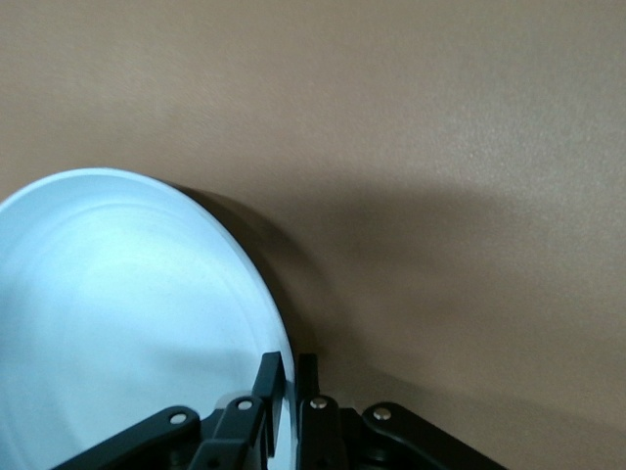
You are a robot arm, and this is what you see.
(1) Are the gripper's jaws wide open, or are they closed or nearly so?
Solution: The gripper is nearly closed, with its two fingertips close together at the rim of the round dish.
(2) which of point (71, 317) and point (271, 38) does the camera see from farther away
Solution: point (71, 317)
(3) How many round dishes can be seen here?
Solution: Just one
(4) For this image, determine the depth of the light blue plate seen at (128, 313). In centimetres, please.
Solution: about 18.7 cm
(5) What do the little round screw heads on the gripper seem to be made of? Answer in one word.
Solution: Metal
